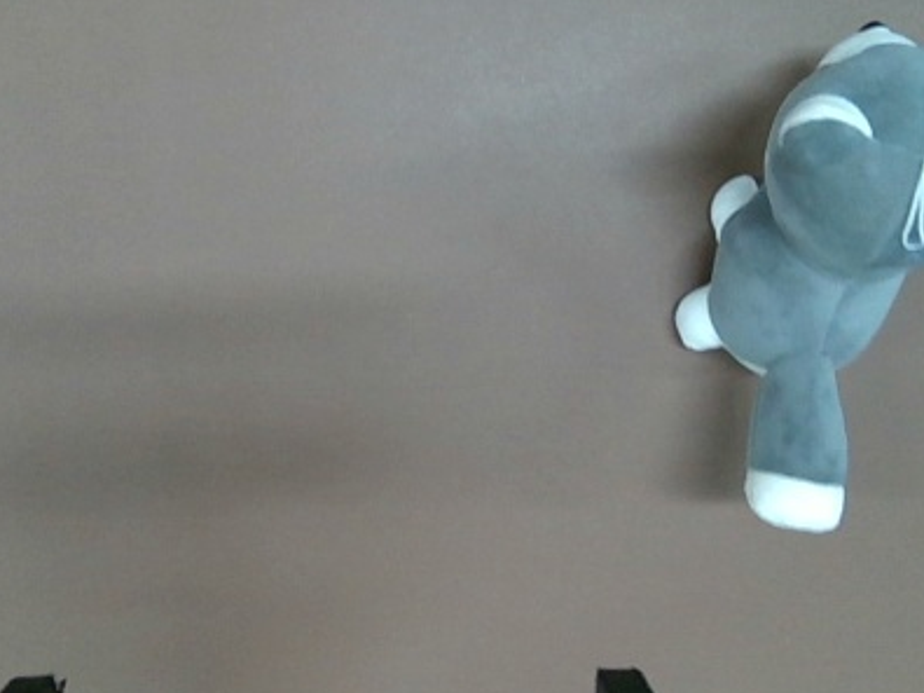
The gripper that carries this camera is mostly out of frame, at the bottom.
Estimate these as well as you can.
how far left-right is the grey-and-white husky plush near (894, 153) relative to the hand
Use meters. The off-center distance of the grey-and-white husky plush near (894, 153) from the gripper centerline is 0.250 m right.
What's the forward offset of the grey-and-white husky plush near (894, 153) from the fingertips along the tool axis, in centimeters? Depth-wise, along the approach, the grey-and-white husky plush near (894, 153) lies in front of the fingers by 27.0 cm.
